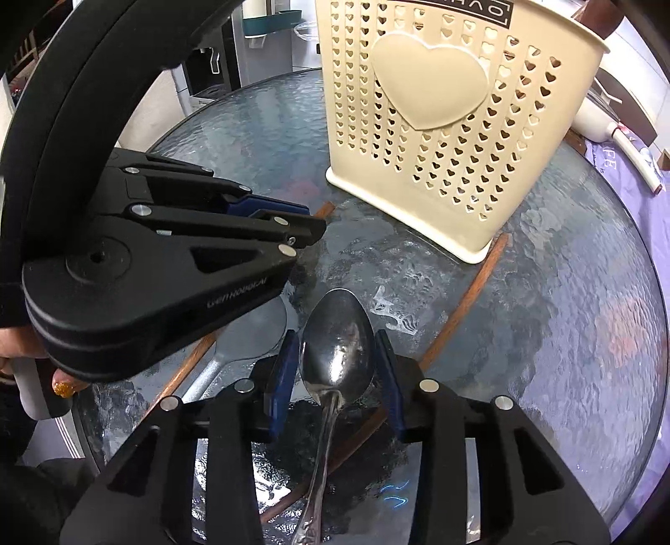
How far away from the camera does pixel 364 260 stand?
15.7 cm

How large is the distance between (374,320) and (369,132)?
10.9 centimetres

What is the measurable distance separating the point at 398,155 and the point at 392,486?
17.9 centimetres

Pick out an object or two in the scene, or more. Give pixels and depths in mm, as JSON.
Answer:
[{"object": "metal spoon", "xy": [337, 340], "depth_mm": 112}, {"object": "grey spoon", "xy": [251, 335], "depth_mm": 132}]

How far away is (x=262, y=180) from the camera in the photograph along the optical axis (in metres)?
0.20

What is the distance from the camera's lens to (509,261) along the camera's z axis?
157 mm

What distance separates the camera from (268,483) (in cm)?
9.2

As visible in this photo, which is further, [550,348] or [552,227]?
[552,227]

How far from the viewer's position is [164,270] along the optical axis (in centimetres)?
4.7

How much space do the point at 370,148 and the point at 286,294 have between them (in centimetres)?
10.2

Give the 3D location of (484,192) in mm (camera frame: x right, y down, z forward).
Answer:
(78, -41, 113)

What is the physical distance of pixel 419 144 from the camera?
119 mm

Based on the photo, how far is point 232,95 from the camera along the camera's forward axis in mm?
320

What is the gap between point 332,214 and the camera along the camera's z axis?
0.582 feet

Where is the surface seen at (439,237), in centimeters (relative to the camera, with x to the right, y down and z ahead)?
(6.9, -2.1, 15.9)

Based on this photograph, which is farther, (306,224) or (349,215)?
(349,215)

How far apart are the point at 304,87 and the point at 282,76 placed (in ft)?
0.28

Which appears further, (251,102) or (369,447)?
(251,102)
